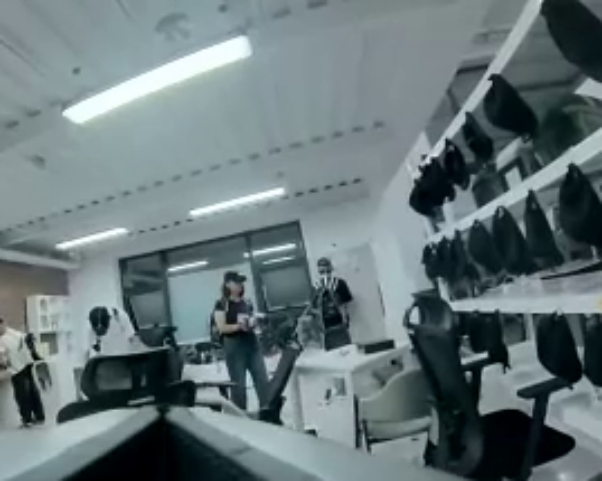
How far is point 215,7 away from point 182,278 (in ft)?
11.886

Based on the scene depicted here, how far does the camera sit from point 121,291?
13.875 ft

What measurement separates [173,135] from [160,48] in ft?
3.638

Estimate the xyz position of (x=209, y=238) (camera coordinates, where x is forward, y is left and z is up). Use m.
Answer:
(4.590, 1.251, 0.035)

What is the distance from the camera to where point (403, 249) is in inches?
192.38

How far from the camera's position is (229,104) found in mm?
2726

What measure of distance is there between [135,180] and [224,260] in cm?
175.8

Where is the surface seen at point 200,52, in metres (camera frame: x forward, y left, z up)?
(1.585, 0.463, 0.990)

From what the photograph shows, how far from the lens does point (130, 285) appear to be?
419.8cm

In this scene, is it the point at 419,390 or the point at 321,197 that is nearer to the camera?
the point at 419,390

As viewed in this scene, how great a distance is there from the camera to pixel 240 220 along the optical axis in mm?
4742

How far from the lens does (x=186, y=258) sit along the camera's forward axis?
15.115 ft

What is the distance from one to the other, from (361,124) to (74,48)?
2.948 meters

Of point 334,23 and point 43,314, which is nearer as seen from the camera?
point 334,23

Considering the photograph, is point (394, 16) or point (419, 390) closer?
point (419, 390)

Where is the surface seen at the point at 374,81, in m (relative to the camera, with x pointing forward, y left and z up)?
(3.022, -0.715, 1.392)

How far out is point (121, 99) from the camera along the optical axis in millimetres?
1689

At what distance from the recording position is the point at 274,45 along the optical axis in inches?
77.20

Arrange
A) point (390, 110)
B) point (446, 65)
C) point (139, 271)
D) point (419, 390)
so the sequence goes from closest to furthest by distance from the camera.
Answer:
point (419, 390), point (446, 65), point (390, 110), point (139, 271)

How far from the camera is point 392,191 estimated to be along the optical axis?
16.289ft

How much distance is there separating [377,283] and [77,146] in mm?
4150

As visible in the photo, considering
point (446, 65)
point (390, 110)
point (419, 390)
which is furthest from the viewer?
point (390, 110)

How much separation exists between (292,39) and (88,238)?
11.652ft
